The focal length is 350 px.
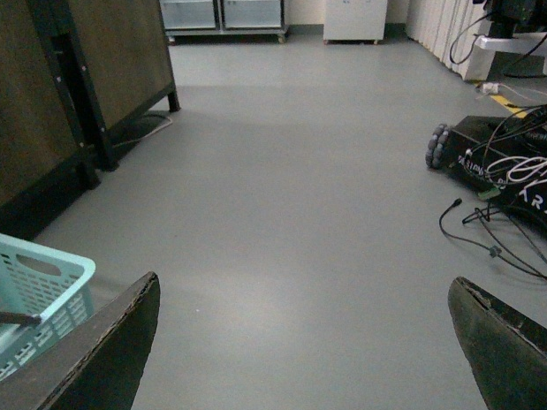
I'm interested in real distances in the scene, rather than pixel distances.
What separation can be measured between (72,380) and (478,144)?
45.00 inches

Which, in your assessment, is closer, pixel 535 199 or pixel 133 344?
pixel 133 344

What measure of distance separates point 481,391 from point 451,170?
1.189 m

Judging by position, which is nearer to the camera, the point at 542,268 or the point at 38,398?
the point at 38,398

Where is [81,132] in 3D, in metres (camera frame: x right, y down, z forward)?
(-0.608, -0.231, 1.113)

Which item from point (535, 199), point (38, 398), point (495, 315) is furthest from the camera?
point (535, 199)

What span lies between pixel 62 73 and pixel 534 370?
4.229ft

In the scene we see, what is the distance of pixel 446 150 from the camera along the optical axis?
3.669 feet

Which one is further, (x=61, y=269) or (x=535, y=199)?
(x=535, y=199)

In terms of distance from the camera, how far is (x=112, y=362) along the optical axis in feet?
0.244

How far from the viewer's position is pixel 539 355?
6.9cm

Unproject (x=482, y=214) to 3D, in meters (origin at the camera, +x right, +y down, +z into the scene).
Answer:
(0.591, 0.026, 0.987)

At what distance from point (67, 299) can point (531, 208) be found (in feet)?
3.394

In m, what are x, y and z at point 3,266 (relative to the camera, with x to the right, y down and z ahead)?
(-0.497, 0.113, 0.643)

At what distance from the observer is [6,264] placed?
63.8cm

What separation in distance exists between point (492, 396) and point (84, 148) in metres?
1.243

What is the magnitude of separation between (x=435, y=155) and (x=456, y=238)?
1.192 feet

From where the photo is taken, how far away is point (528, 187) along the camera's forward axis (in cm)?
88.3

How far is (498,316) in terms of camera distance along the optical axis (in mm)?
80

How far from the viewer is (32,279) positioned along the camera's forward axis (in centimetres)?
63.9

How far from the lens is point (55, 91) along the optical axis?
1004mm

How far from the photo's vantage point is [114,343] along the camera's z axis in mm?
74

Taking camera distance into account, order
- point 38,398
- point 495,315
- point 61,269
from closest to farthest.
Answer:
point 38,398 → point 495,315 → point 61,269
